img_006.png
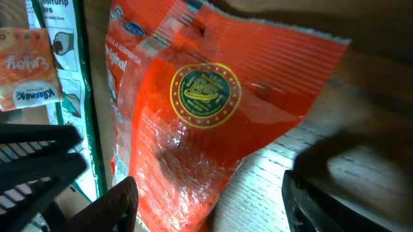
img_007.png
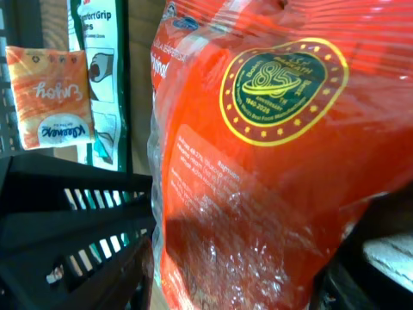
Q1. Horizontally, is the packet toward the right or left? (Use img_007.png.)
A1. left

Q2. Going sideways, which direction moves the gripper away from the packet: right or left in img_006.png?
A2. right

